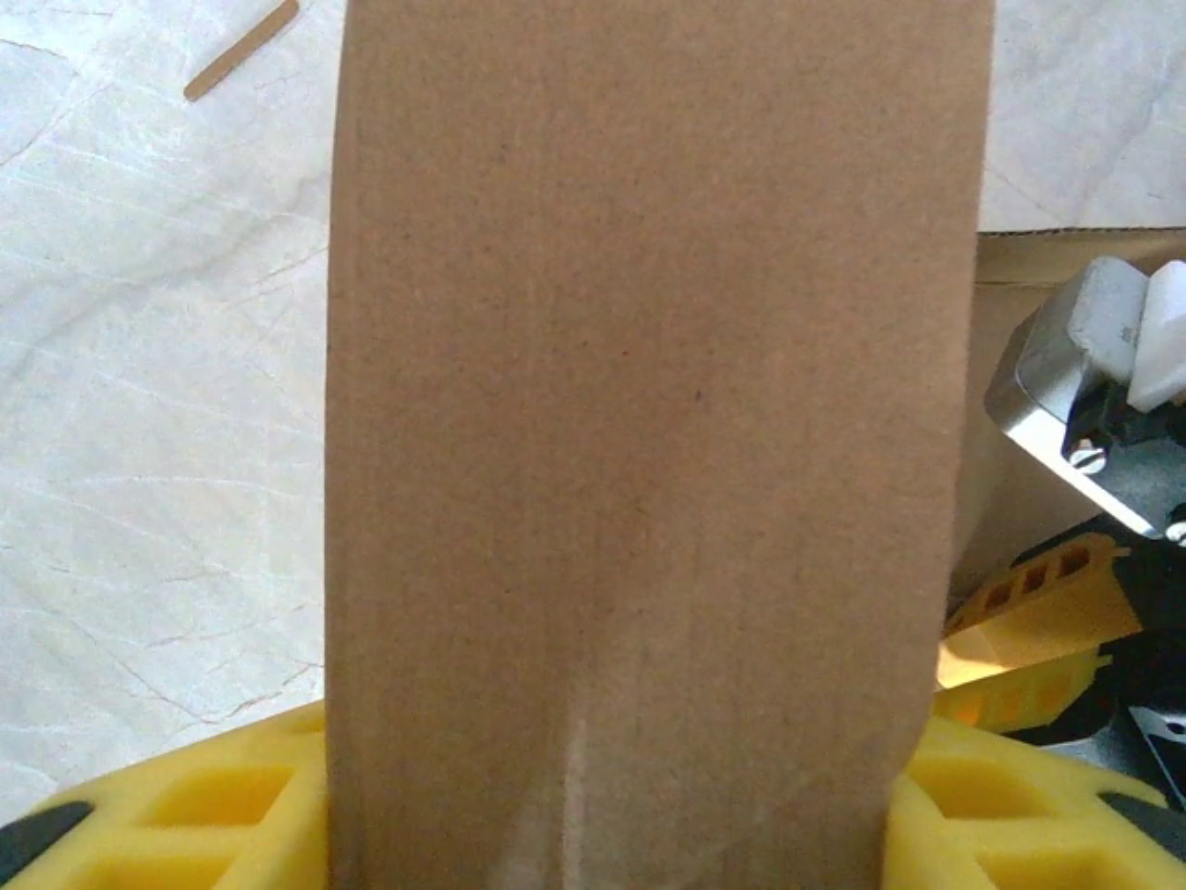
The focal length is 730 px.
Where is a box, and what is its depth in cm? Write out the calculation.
Location: (649, 371)
Edge pixels: (327, 444), (958, 444)
Size in pixels = 958 - 327 = 631 px
Physical size ≈ 4.9 cm
Depth = focal length × physical size / size in pixels = 730 × 4.9 / 631 = 5.7 cm
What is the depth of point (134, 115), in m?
0.198
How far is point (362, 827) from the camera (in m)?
0.062
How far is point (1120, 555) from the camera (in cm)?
16.4
